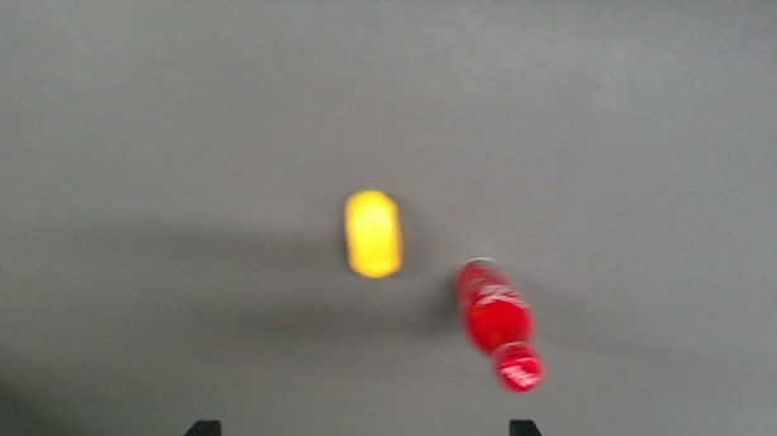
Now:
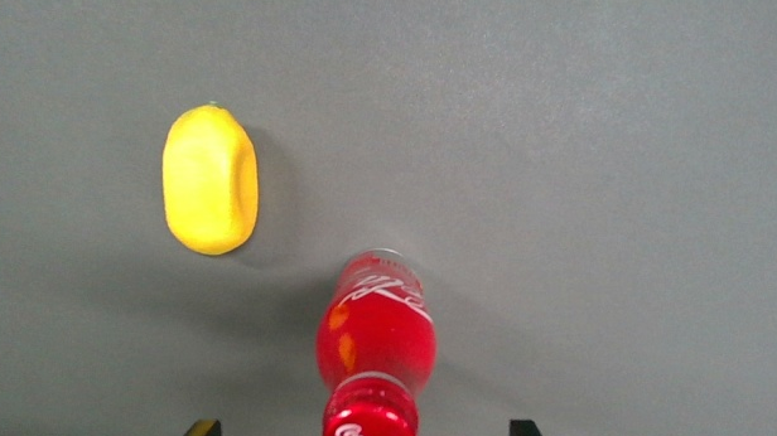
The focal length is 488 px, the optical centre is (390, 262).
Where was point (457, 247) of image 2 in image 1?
[527, 250]
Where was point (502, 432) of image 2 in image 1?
[569, 363]
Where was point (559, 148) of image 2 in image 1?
[589, 178]
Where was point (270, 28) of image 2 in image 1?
[395, 132]
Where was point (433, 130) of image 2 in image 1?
[505, 179]
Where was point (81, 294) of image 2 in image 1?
[295, 308]
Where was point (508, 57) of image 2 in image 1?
[550, 126]
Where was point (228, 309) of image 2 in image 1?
[386, 306]
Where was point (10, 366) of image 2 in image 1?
[257, 356]
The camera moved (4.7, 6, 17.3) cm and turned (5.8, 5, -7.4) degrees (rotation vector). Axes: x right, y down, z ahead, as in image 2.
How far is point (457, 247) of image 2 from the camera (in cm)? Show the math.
In image 1: (527, 250)
Lens distortion: small
With the camera's turn undone = (527, 250) rotated by (-5.8, -5, 7.4) degrees = (480, 314)
Parallax in y = 314 - 247 = 67 px
Pixels from centre = 314 - 262 = 52 px
Depth = (focal length * move down - pixels from centre * move ahead) / parallax = (488 * 6 - 52 * 17.3) / 67 = (2928 - 899.6) / 67 = 2028.4 / 67 = 30.3 cm
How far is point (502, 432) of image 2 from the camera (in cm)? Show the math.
In image 1: (569, 363)
Lens distortion: small
With the camera's turn undone = (569, 363) rotated by (-5.8, -5, 7.4) degrees = (509, 432)
Parallax in x = 509 - 502 = 7 px, too small to triangulate
Depth: about 33.1 cm
